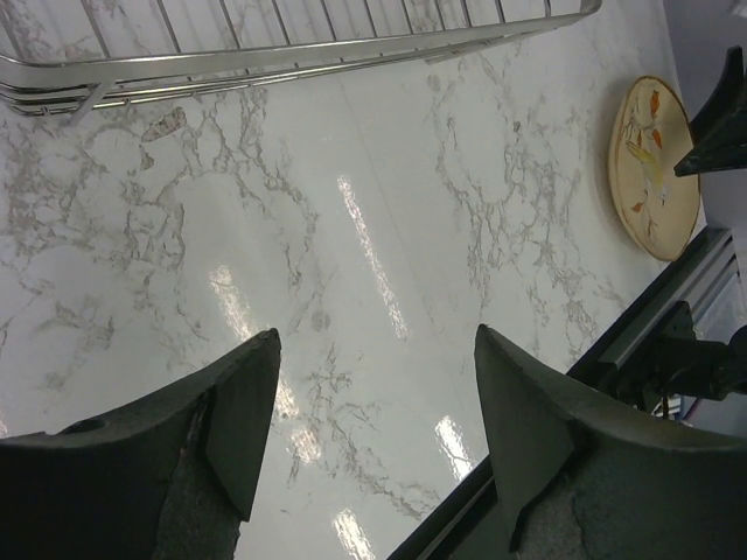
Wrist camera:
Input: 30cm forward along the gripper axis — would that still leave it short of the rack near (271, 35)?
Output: No.
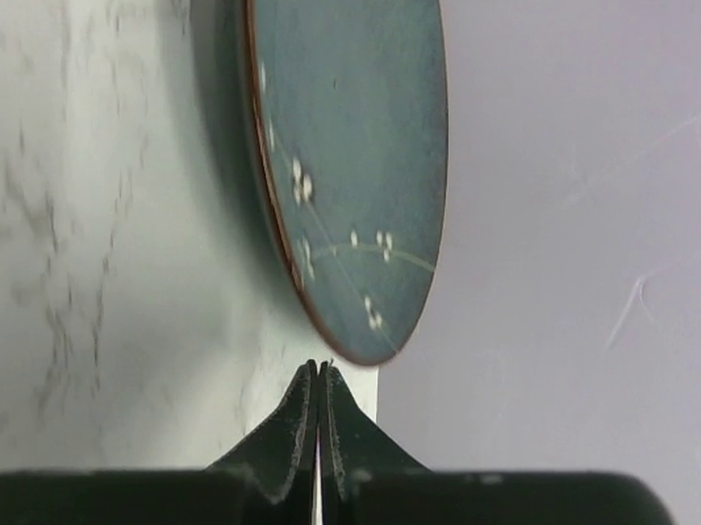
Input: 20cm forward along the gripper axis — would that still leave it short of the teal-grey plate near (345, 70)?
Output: No.
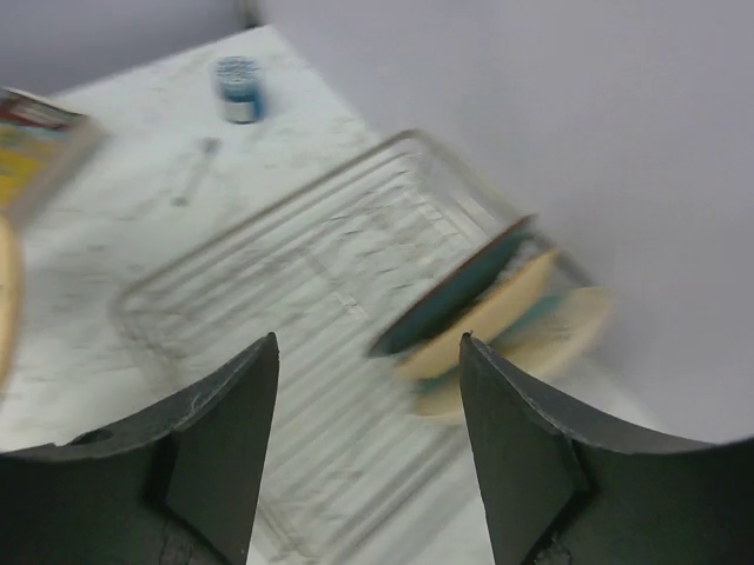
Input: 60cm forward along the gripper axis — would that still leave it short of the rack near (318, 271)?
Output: No.
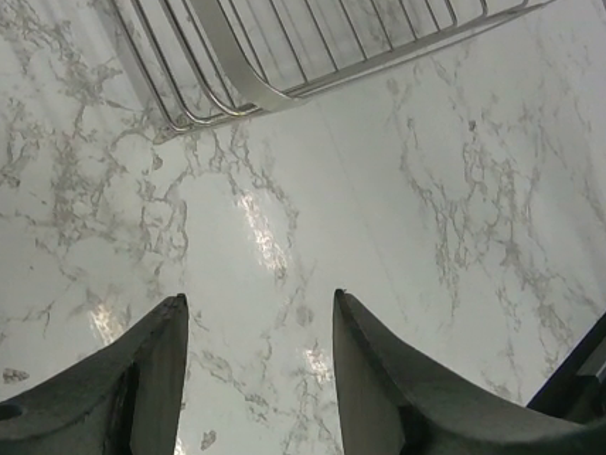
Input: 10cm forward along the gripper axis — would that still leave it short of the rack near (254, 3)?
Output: Yes.
